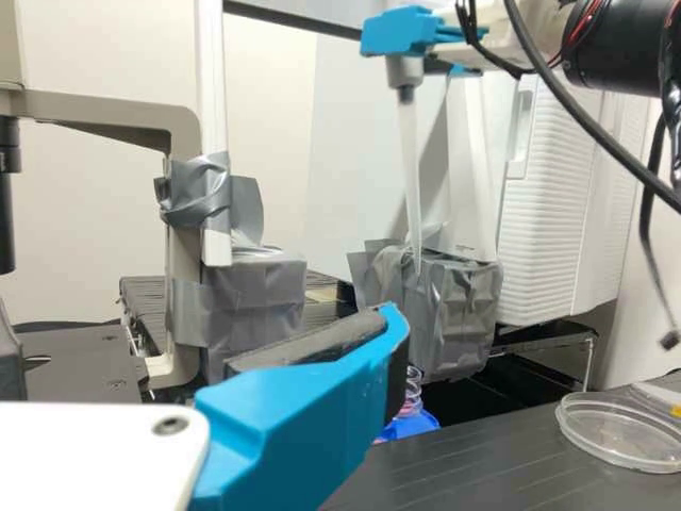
the point at (111, 218) range from camera (millimetres) = 1035
the point at (90, 278) vs the point at (202, 259) closest = point at (202, 259)
range to the point at (178, 149) (millimetres) = 364
